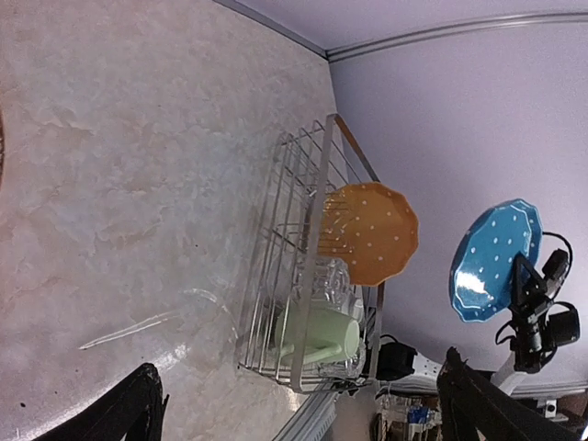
direction to move the mug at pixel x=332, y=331 to reach the blue plate at pixel x=505, y=231, left or right: right
Along the image's vertical axis, the blue plate at pixel x=505, y=231 is displaced from the mug in this direction: up.
